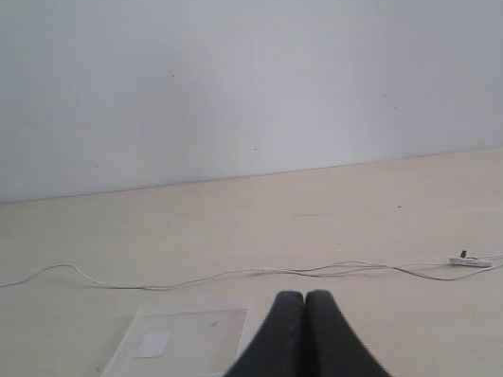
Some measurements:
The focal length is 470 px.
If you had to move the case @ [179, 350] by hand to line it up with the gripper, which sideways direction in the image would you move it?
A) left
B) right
B
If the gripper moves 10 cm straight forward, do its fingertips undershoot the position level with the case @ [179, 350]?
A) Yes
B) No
A
